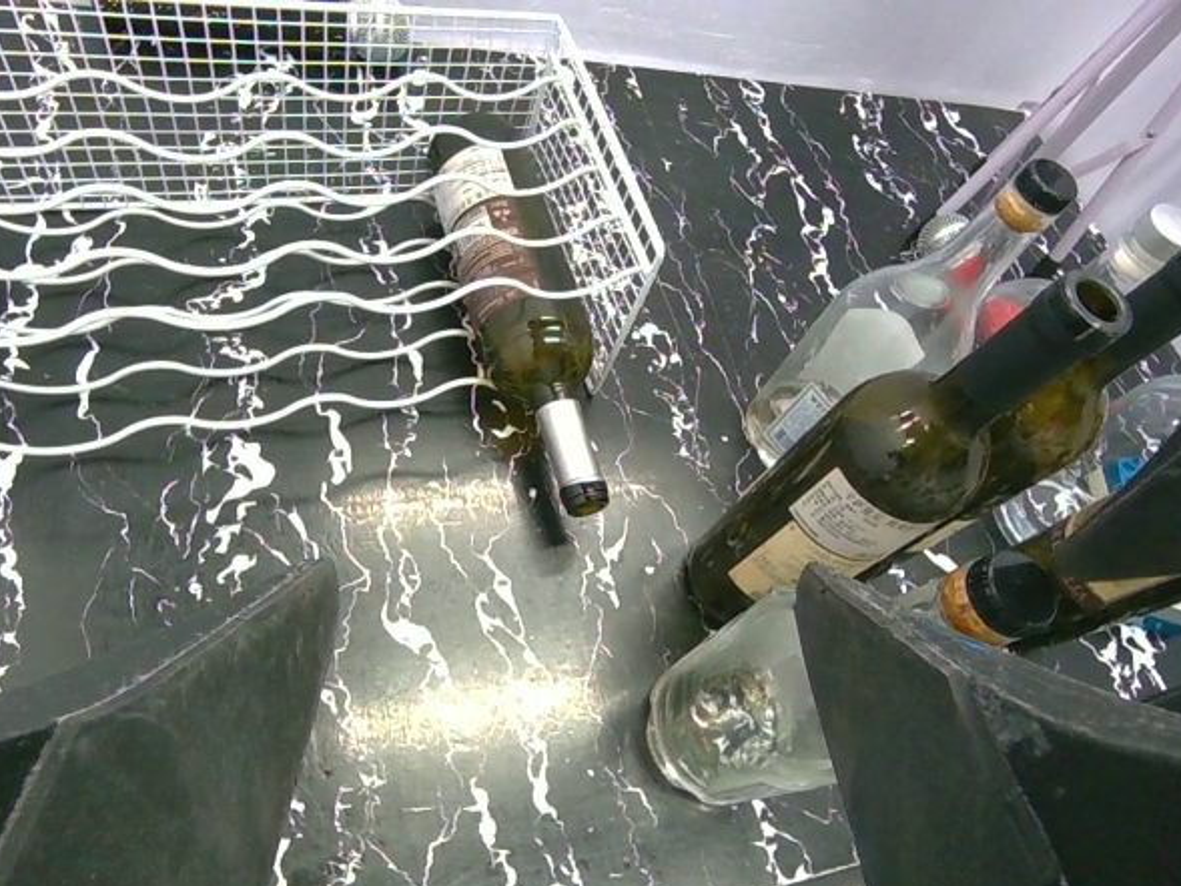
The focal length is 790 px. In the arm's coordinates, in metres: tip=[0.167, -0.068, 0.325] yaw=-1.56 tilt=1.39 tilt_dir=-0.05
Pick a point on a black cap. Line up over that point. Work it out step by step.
Black cap: at (1043, 181)
Where the gripper would land: (404, 796)
Offset right in the picture ≈ 0.251 m
Offset up in the picture ≈ 0.253 m
Picture right, in the arm's axes = (cos(yaw), sin(yaw)) = (cos(-1.56), sin(-1.56)) = (0.011, -1.000)
Picture up, in the arm's axes = (-sin(yaw), cos(yaw)) = (1.000, 0.011)
Move = offset right * picture right + offset up * picture up = 0.251 * (0.011, -1.000) + 0.253 * (1.000, 0.011) = (0.256, -0.248) m
New position = tip + move = (0.167, -0.068) + (0.256, -0.248) = (0.423, -0.316) m
Length of the move = sqrt(0.256^2 + (-0.248)^2) = 0.356 m
Already lined up (within 0.02 m)? 0.356 >= 0.02, so no
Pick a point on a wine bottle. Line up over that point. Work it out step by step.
Wine bottle: at (893, 462)
Where the gripper would land: (404, 796)
Offset right in the picture ≈ 0.180 m
Offset up in the picture ≈ 0.120 m
Picture right, in the arm's axes = (cos(yaw), sin(yaw)) = (cos(-1.56), sin(-1.56)) = (0.011, -1.000)
Picture up, in the arm's axes = (-sin(yaw), cos(yaw)) = (1.000, 0.011)
Move = offset right * picture right + offset up * picture up = 0.180 * (0.011, -1.000) + 0.120 * (1.000, 0.011) = (0.122, -0.179) m
New position = tip + move = (0.167, -0.068) + (0.122, -0.179) = (0.289, -0.247) m
Length of the move = sqrt(0.122^2 + (-0.179)^2) = 0.217 m
Already lined up (within 0.02 m)? 0.217 >= 0.02, so no
